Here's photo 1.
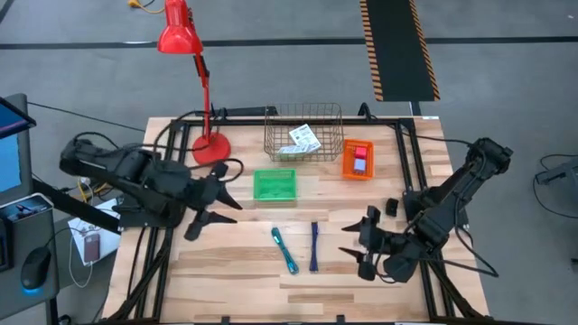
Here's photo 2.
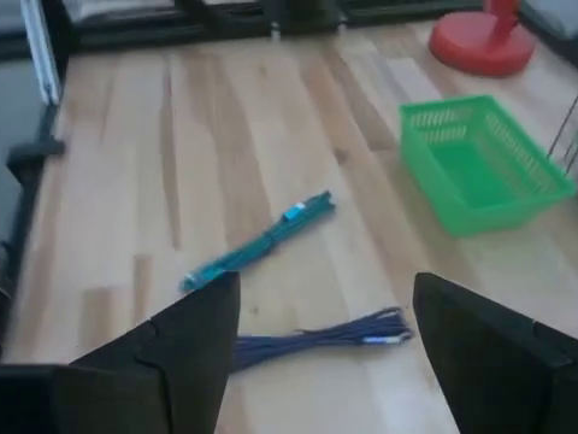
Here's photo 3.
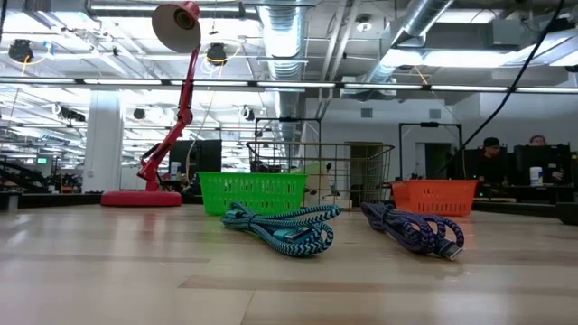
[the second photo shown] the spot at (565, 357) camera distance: 6.1 cm.
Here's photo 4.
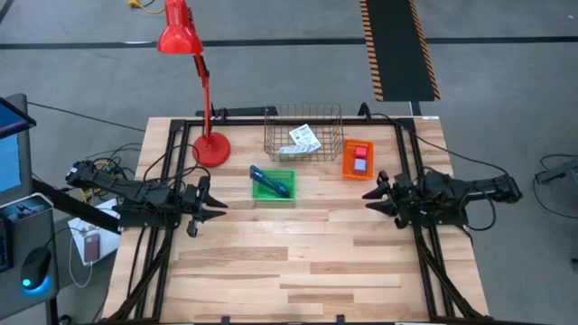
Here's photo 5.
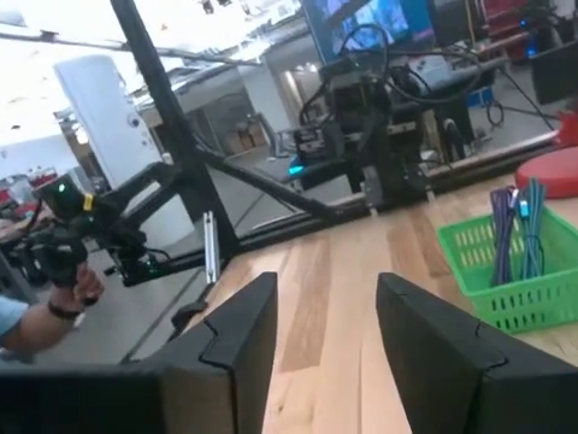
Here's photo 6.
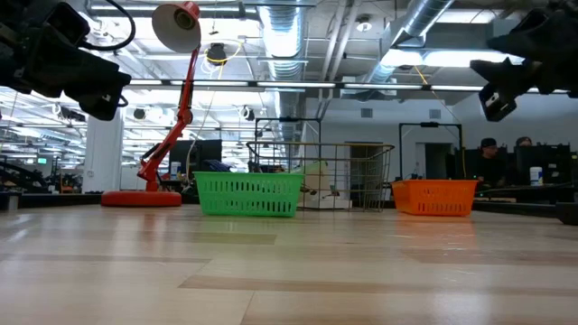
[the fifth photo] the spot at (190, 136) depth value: 77.6 cm.
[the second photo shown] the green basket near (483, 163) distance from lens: 44.0 cm.
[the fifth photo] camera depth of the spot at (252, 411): 7.1 cm.
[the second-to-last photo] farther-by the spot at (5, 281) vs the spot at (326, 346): 283.7 cm.
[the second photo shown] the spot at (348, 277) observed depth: 35.2 cm.
